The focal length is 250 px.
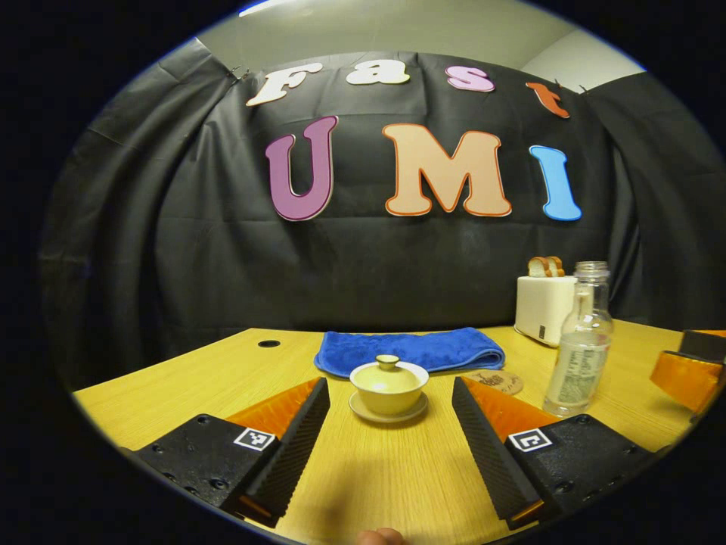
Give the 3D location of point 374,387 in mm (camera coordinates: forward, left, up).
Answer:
(218, -9, -130)

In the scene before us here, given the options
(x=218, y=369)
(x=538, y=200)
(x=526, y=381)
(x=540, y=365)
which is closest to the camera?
(x=526, y=381)

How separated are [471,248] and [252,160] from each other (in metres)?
0.754

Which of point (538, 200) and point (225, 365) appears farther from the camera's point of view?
point (538, 200)

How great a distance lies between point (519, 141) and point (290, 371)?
0.945 m

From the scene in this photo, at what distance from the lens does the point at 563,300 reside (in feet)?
1.136

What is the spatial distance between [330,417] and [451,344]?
27.3 cm

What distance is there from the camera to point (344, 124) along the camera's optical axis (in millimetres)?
624

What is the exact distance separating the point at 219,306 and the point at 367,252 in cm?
49.6

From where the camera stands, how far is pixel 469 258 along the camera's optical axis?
596 mm

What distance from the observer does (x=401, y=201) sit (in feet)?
1.976

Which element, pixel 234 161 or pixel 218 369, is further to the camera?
pixel 234 161

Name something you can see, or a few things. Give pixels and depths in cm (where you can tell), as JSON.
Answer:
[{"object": "pale yellow teacup", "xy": [389, 386], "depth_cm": 21.7}, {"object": "folded blue towel", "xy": [409, 352], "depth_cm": 38.9}, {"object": "water bottle", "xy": [578, 352]}, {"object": "round cork coaster", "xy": [493, 380], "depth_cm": 28.6}]

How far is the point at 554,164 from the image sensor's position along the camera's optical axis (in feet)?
1.764

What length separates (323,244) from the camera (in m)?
0.643

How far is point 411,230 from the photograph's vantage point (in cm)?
61.2

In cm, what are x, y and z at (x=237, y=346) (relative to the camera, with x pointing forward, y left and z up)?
(50.8, 31.2, -19.8)

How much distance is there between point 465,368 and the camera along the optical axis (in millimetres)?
346
